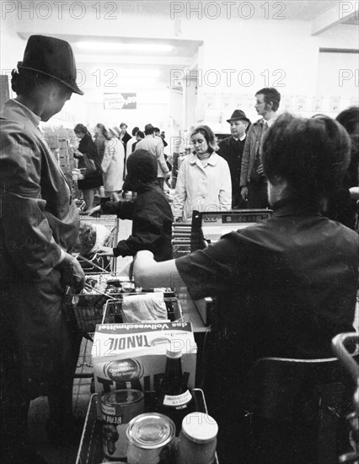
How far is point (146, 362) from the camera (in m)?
1.229
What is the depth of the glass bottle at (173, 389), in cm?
120.8
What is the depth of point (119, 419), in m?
1.132
